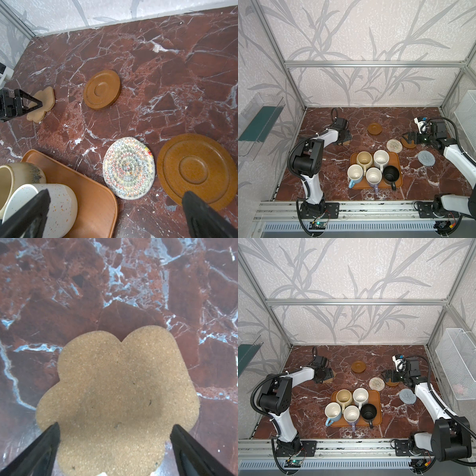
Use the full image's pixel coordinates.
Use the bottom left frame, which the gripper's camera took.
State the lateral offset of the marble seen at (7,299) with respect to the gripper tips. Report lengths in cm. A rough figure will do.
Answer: 8cm left.
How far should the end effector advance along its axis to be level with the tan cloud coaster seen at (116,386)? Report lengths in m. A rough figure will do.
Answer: 0.02m or so.
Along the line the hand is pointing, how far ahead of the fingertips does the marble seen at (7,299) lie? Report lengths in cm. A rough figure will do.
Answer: Something like 4cm.
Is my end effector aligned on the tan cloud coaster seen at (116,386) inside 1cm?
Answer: No.
